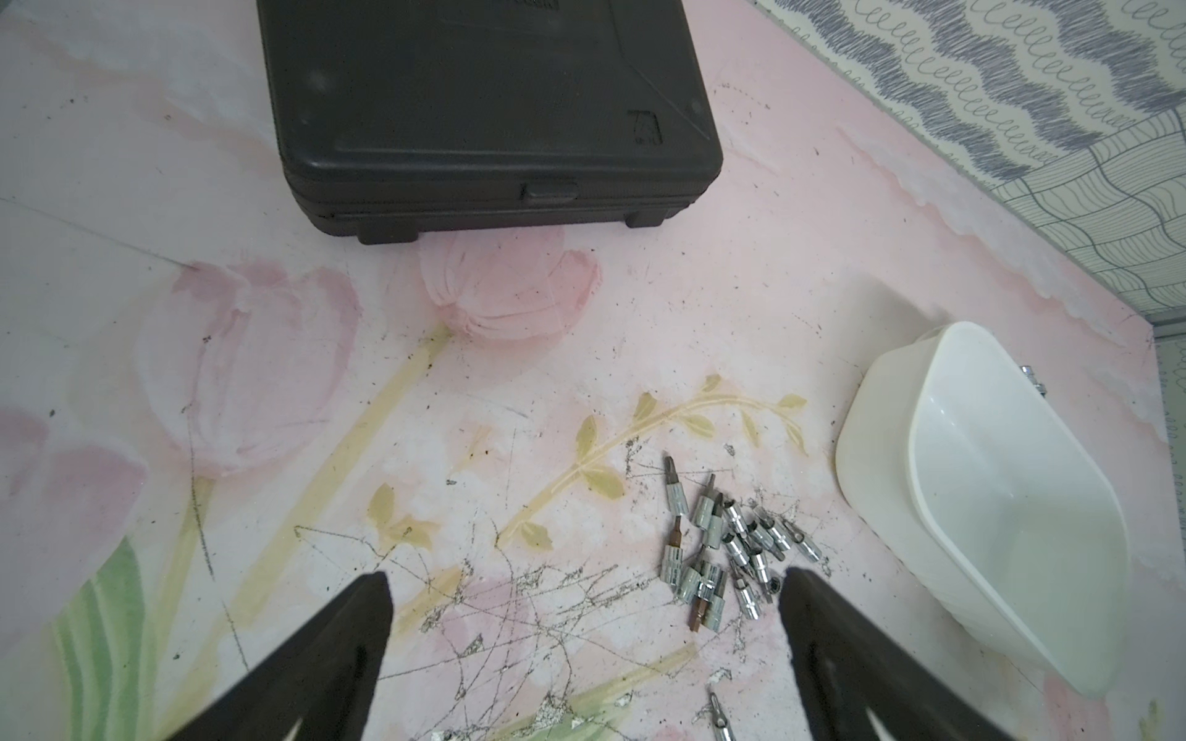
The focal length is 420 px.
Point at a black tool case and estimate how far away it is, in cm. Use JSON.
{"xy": [459, 114], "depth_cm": 19.0}
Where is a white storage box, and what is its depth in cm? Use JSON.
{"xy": [973, 482], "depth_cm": 37.3}
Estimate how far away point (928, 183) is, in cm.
44.5
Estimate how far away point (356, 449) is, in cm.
20.7
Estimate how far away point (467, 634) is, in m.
0.209
